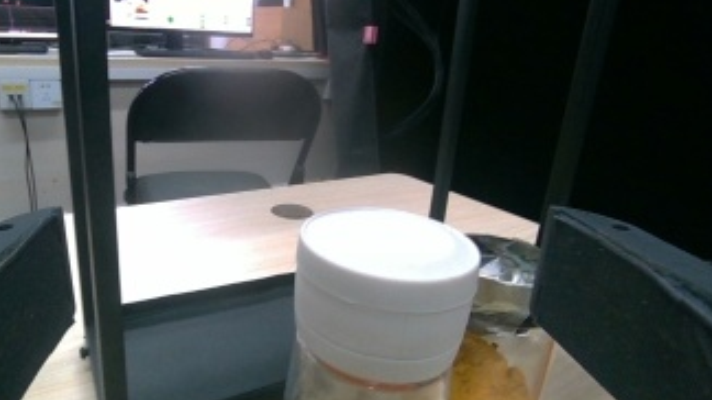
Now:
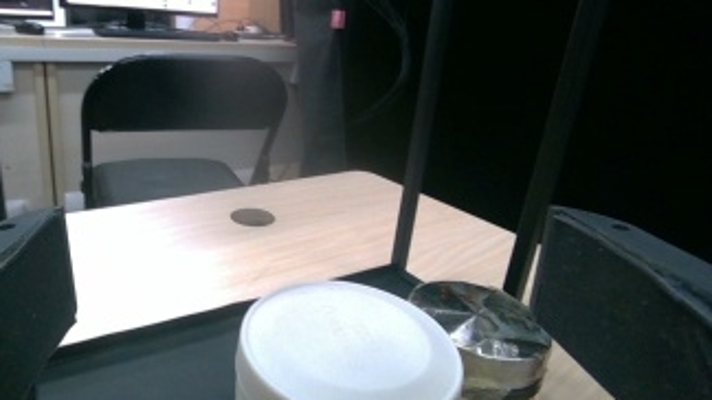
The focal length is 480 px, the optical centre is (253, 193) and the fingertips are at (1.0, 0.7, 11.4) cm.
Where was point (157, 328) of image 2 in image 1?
[211, 293]
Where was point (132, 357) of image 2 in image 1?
[191, 315]
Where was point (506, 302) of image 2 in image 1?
[528, 248]
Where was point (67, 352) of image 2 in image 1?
[137, 308]
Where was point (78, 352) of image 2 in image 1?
[146, 309]
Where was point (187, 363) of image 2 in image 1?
[239, 322]
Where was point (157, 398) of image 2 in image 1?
[214, 348]
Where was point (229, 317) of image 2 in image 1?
[274, 287]
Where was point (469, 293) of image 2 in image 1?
[494, 242]
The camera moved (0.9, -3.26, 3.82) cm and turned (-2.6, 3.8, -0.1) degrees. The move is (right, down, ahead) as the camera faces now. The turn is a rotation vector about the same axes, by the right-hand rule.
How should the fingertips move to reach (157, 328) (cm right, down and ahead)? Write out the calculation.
In image 1: (211, 293)
Lens distortion: small
With the camera's turn undone = (211, 293) rotated by (2.6, -3.8, 0.1) degrees = (179, 271)
Disparity in y = 271 - 328 = -57 px
Pixels from centre = 271 - 193 = 78 px
Depth = (focal length · move down - pixels from centre · move ahead) / disparity = (480 · (-3.26) - 78 · 3.82) / (-57) = (-1564.8 - 297.96) / (-57) = -1862.76 / (-57) = 32.7 cm
Right of the camera = (x - centre x) · depth / focal length = (157 - 253) · 32.7 / 480 = -6.5 cm
Down from the camera = (y - centre y) · depth / focal length = (328 - 193) · 32.7 / 480 = 9.2 cm
From the fingertips = (right, down, depth) - fingertips = (-6.5, 9.2, 32.7) - (1.0, 0.7, 11.4) = (-7.5, 8.5, 21.3) cm
Would the fingertips close on that exact spot? no
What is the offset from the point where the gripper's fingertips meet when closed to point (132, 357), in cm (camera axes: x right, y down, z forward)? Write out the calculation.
In image 1: (191, 315)
Lens distortion: small
With the camera's turn undone = (191, 315) rotated by (2.6, -3.8, 0.1) degrees = (159, 293)
Disparity in y = 293 - 357 = -64 px
Pixels from centre = 293 - 193 = 100 px
Depth = (focal length · move down - pixels from centre · move ahead) / disparity = (480 · (-3.26) - 100 · 3.82) / (-64) = (-1564.8 - 382) / (-64) = -1946.8 / (-64) = 30.4 cm
Right of the camera = (x - centre x) · depth / focal length = (132 - 253) · 30.4 / 480 = -7.7 cm
Down from the camera = (y - centre y) · depth / focal length = (357 - 193) · 30.4 / 480 = 10.4 cm
From the fingertips = (right, down, depth) - fingertips = (-7.7, 10.4, 30.4) - (1.0, 0.7, 11.4) = (-8.7, 9.7, 19.0) cm
Would the fingertips close on that exact spot? no
